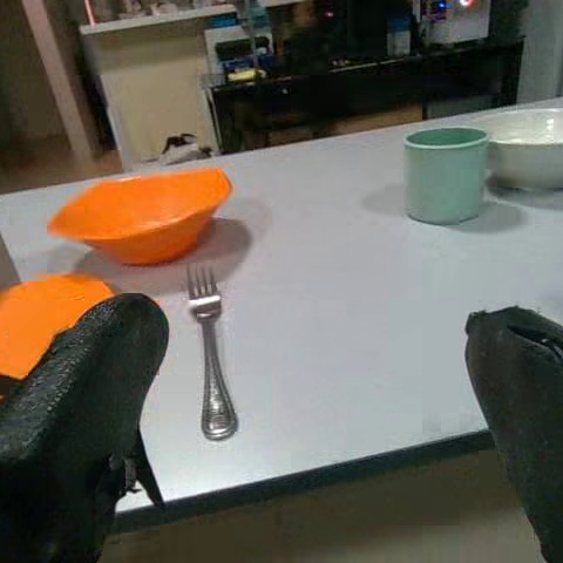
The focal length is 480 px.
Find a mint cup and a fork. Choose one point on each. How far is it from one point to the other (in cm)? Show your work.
Mint cup: at (445, 158), depth ≈ 44.0 cm
Fork: at (205, 304), depth ≈ 39.4 cm
Gap across the image ≈ 25.0 cm
Depth gap = 44.0 − 39.4 = 4.6 cm
Total distance = √(gap across the image² + depth gap²) = √(25.0² + 4.6²) = 25.4 cm
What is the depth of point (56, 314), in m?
0.400
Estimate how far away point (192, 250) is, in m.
0.498
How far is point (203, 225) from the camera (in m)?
0.466
